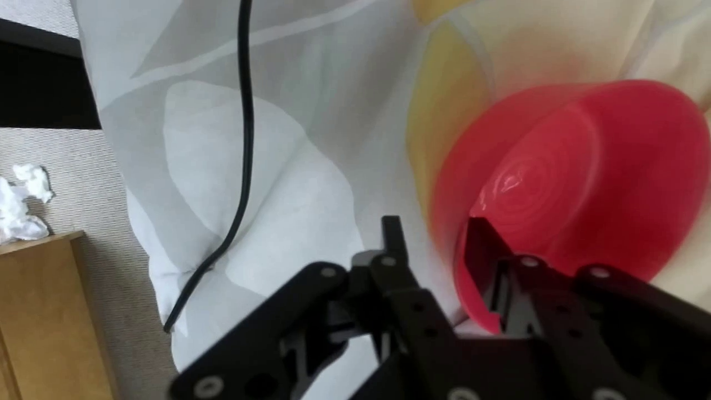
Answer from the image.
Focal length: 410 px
1. Need to know the nearer one: the spot at pixel <230, 208> or the spot at pixel <249, 141>. Reply in plain English.
Going with the spot at pixel <249, 141>.
2. What's the distance from my viewpoint to the bowl at <650, 167>? Answer in cm. Reply in plain English.
Somewhere near 18.2 centimeters.
3. Please report the distance between the lens and the spot at pixel <116, 184>. Answer in cm. Reply in plain English.
Estimated at 106.4 centimeters.
4. Of the spot at pixel <624, 180> and the spot at pixel <156, 383>, which lies nearer to the camera? Reply in plain English.
The spot at pixel <624, 180> is closer.
5. In three-dimensional space, how far apart are the bowl at <650, 167> and the spot at pixel <230, 208>? Answer in cm. Reply in plain English.
Just about 21.0 centimeters.
6. Measure the spot at pixel <624, 180> to the spot at pixel <129, 123>, straight line. Answer in cm. Reply in plain English.
I get 26.5 centimeters.
7. Tell me by how much the spot at pixel <129, 123> is farther from the camera than the spot at pixel <382, 97>. Answer in cm. Reply in plain English.
by 4.0 centimeters
